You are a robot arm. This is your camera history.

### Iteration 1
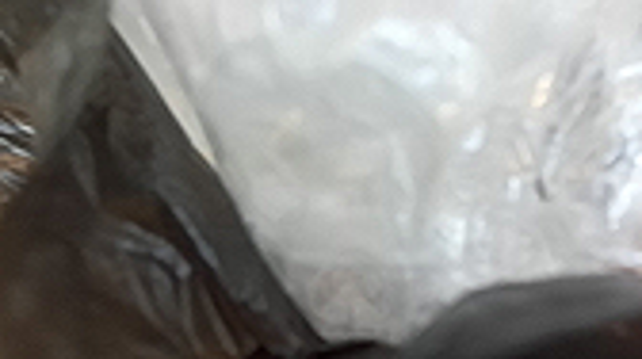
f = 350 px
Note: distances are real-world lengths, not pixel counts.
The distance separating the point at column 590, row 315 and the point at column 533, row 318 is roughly 2.2 centimetres.
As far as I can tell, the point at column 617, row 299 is 11.0 centimetres from the camera.

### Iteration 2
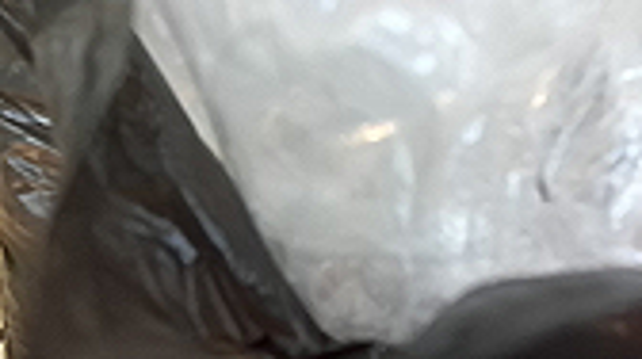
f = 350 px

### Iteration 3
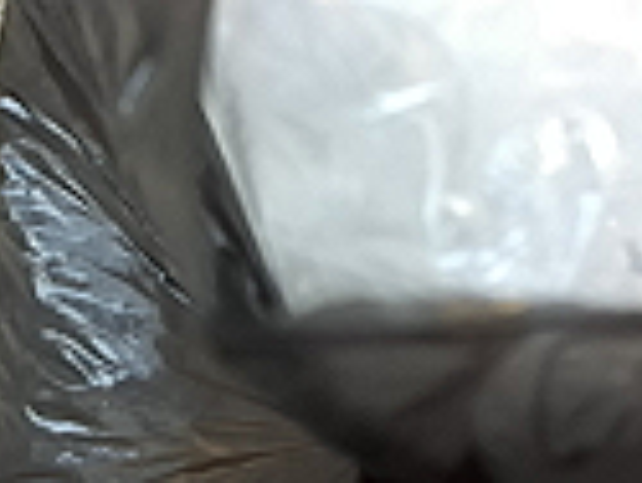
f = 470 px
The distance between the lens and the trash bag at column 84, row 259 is 14.7 centimetres.
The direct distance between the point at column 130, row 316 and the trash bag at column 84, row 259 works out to 2.3 centimetres.
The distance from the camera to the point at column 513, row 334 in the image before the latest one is 10.4 centimetres.
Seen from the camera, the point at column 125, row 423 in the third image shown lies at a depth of 14.7 centimetres.
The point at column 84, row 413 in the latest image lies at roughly 14.6 centimetres from the camera.
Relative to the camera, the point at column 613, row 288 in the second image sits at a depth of 12.9 centimetres.
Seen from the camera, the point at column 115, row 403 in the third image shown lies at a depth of 14.6 centimetres.
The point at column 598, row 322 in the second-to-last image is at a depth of 9.5 centimetres.
